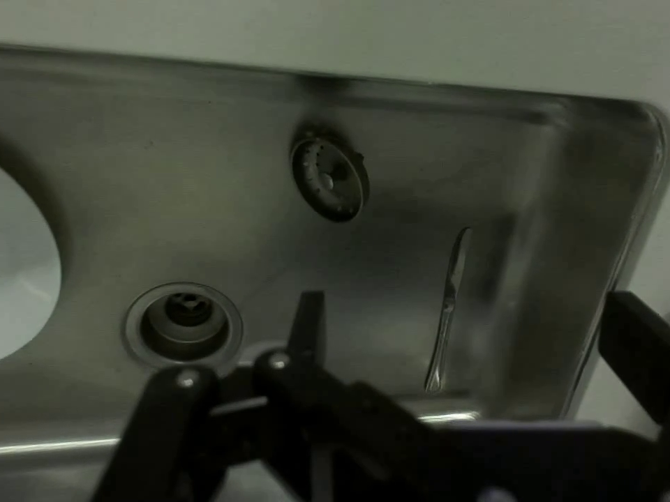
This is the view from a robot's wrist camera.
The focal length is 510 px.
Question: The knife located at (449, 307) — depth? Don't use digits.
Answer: Five hundred seventy-five millimetres

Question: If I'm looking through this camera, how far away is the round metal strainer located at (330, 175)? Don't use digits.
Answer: Four hundred fifty-one millimetres

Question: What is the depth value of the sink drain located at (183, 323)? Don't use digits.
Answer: Five hundred eighty millimetres

